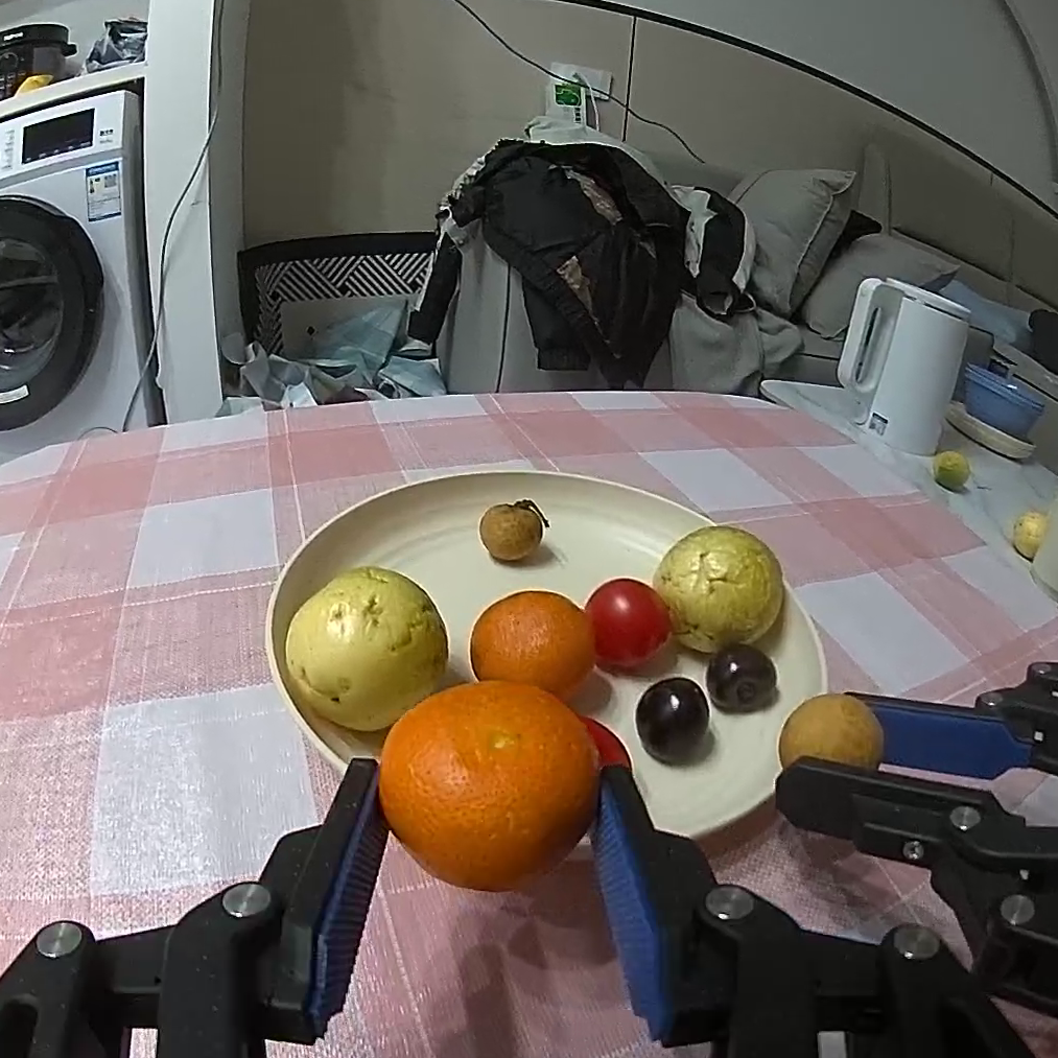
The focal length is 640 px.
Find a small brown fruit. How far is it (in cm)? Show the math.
Location: (508, 530)
Endpoints: (481, 537), (548, 525)
Apparent size = √((548 − 481)² + (537 − 525)²) = 68 px
True size ≈ 2.8 cm
Depth = focal length × true size ÷ apparent size = 640 × 2.8 ÷ 68 = 26.4 cm
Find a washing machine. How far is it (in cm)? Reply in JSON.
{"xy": [15, 228], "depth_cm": 78.1}
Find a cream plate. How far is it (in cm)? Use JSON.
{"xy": [607, 530], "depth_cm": 28.7}
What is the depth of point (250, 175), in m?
1.375
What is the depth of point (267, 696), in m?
0.216
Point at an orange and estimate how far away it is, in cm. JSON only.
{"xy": [491, 770], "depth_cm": 10.2}
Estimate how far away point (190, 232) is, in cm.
98.1
